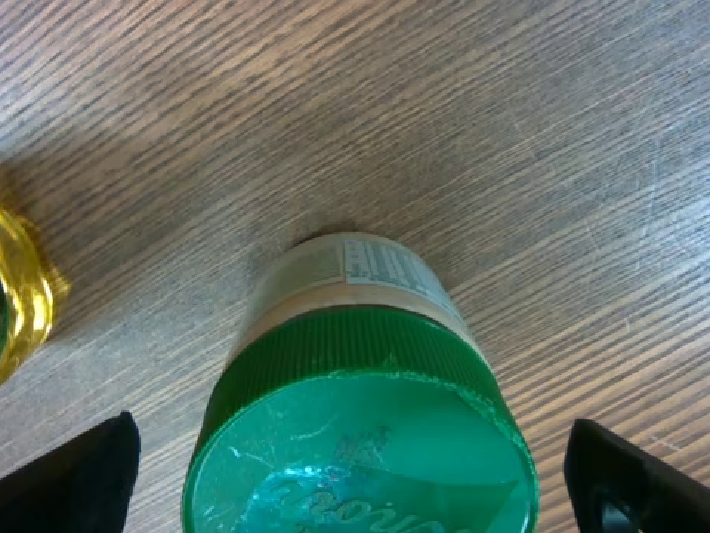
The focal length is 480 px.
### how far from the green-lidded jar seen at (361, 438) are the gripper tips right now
1.5 cm.

